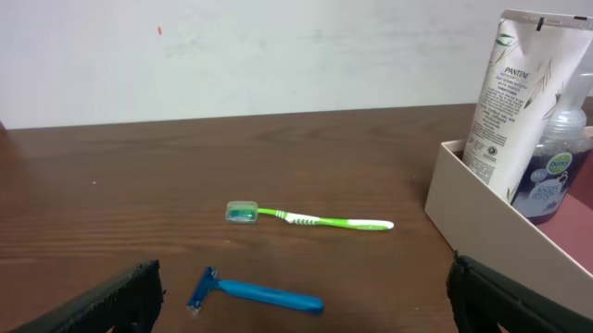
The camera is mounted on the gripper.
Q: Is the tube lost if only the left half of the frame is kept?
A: yes
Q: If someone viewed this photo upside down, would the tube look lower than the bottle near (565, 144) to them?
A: yes
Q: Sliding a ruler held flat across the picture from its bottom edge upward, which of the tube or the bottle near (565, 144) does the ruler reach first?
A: the bottle
